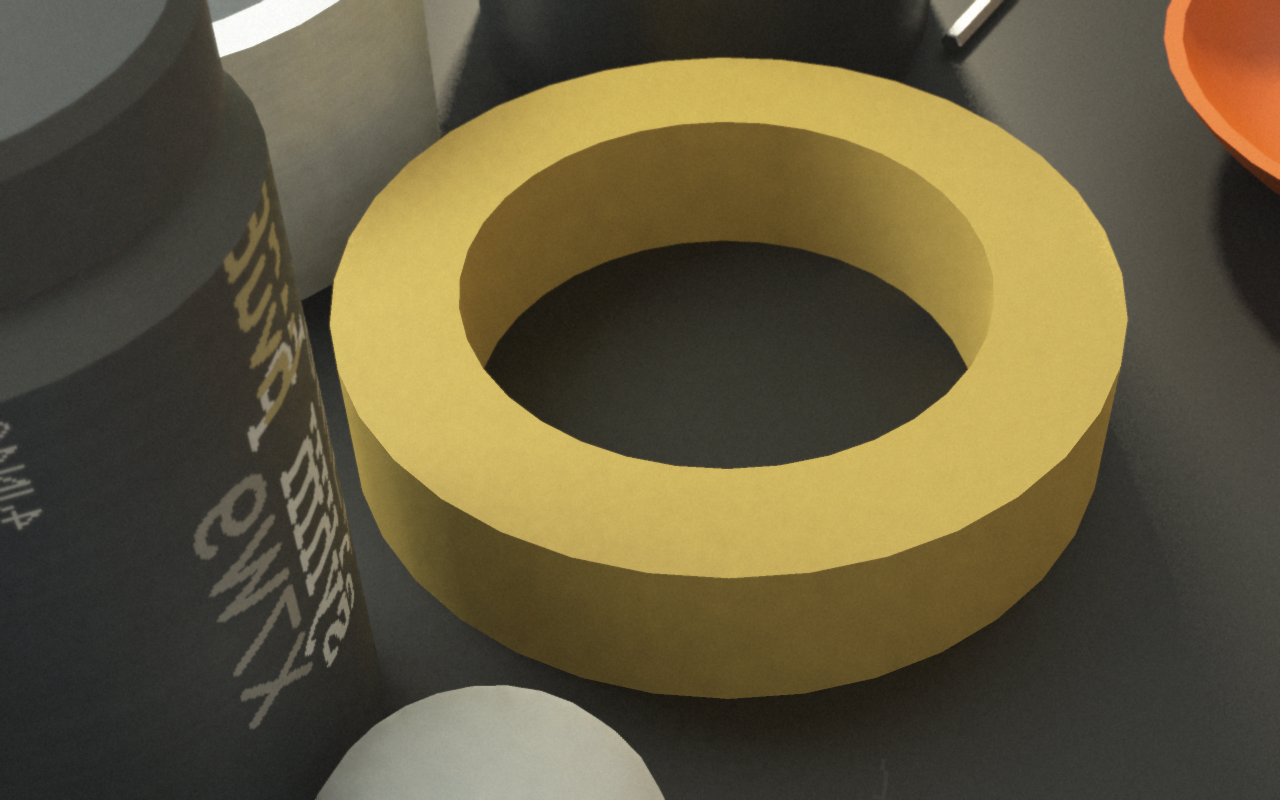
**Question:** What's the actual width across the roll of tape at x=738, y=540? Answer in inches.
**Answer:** 4.1 inches

